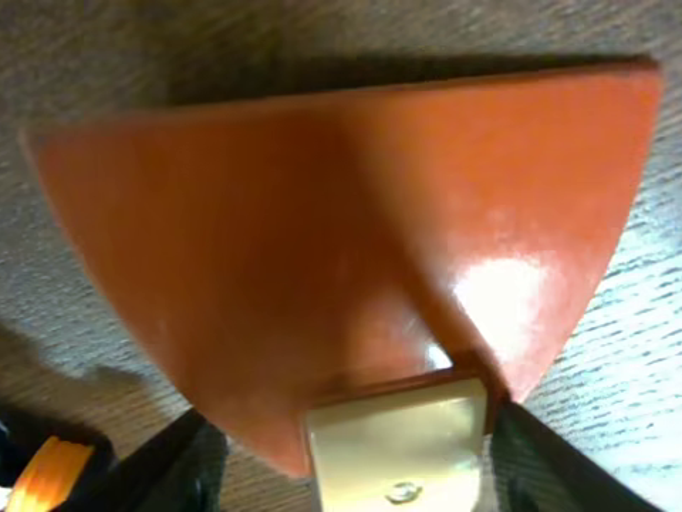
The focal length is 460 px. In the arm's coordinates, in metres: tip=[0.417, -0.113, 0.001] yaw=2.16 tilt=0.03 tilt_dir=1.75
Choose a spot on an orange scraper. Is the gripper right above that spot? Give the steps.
Orange scraper: at (345, 243)
Where the gripper would land: (351, 423)
Gap right in the image ≈ -0.001 m
Gap up in the image ≈ 0.042 m
Image right, in the arm's axes = (cos(yaw), sin(yaw)) = (cos(2.16), sin(2.16)) = (-0.556, 0.831)
Image up, in the arm's axes = (-sin(yaw), cos(yaw)) = (-0.831, -0.556)
Move = gap right · image right + gap up · image up = -0.001 · (-0.556, 0.831) + 0.042 · (-0.831, -0.556) = (-0.034, -0.024) m
Target = tip + move = (0.417, -0.113) + (-0.034, -0.024) = (0.383, -0.137) m
Length of the move = √((-0.034)² + (-0.024)²) = 0.042 m
Lined up (within 0.02 m)? 0.042 ≥ 0.02, so no
